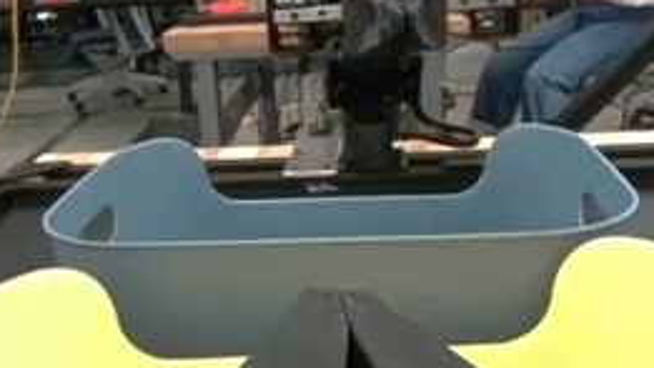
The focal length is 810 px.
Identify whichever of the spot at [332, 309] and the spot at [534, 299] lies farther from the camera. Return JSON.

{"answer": "spot at [534, 299]"}

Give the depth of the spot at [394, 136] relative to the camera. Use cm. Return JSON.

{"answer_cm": 80}

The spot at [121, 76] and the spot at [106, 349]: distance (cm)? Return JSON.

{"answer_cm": 413}

